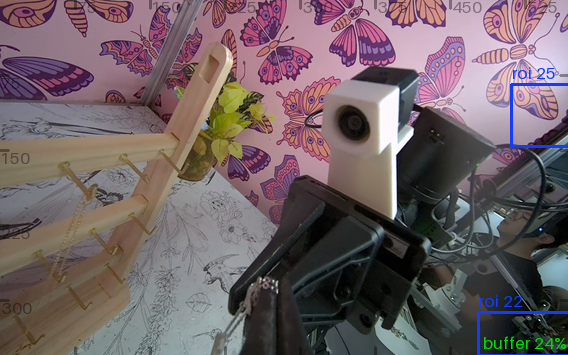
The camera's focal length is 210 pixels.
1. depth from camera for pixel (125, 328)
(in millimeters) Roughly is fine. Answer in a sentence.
The estimated depth of pixel (125, 328) from the camera is 309 mm.
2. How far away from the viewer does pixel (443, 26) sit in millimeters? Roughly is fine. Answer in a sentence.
The camera is separated from pixel (443, 26) by 542 mm.
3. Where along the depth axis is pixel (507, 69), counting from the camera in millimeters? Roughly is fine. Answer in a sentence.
The z-distance from the camera to pixel (507, 69) is 538 mm.
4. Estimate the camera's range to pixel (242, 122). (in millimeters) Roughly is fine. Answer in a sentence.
The camera is separated from pixel (242, 122) by 607 mm.
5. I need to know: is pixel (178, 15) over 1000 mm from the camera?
no
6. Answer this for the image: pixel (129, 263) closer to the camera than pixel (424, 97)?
yes
